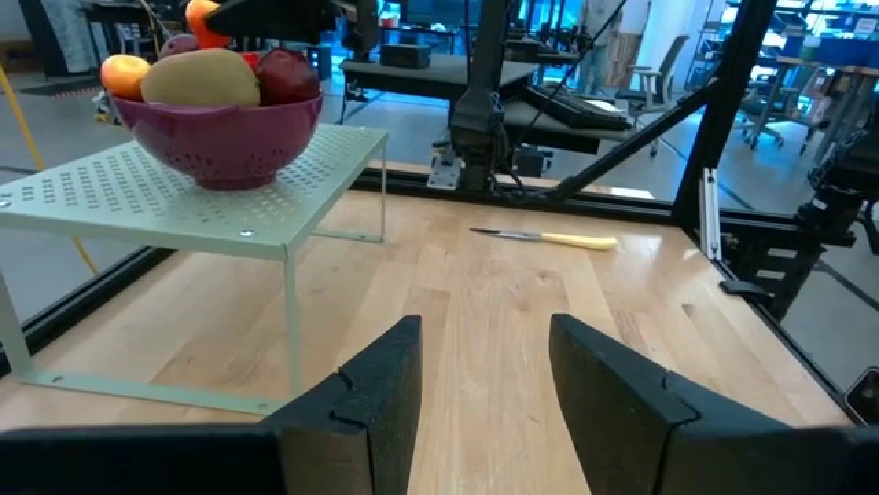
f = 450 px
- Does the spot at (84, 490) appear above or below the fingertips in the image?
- The spot at (84, 490) appears below the fingertips in the image.
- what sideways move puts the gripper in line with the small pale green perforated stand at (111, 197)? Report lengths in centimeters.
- 25.4 centimeters left, roughly.
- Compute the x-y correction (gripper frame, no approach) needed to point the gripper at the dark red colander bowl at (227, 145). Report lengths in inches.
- To line the gripper up with the dark red colander bowl at (227, 145) in its own frame, it should move 6.1 inches left and 0.8 inches up.
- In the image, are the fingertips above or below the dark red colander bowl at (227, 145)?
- In the image, the fingertips are below the dark red colander bowl at (227, 145).
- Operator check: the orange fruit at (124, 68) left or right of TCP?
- Left, as far as I can tell.
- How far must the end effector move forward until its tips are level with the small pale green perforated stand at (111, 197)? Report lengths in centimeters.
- The small pale green perforated stand at (111, 197) is 21.9 centimeters ahead.
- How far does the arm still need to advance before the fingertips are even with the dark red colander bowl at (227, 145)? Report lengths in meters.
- Still 0.207 meters.
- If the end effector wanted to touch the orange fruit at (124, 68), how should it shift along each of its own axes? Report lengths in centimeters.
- The TCP reaches the orange fruit at (124, 68) after a tool-frame translation of 21.9 centimeters left, 7.0 centimeters up and 21.3 centimeters forward.
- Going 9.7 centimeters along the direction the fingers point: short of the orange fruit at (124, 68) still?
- yes
